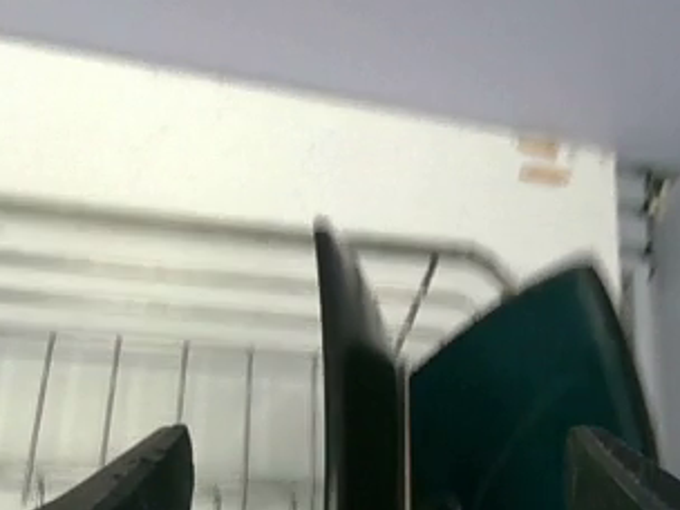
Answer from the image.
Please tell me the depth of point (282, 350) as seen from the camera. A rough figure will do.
0.44 m
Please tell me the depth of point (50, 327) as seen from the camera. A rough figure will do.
0.42 m
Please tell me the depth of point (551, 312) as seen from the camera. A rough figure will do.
0.29 m
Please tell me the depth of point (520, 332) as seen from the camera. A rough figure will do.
0.30 m
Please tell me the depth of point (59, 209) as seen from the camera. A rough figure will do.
0.45 m
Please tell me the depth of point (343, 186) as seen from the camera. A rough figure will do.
0.49 m
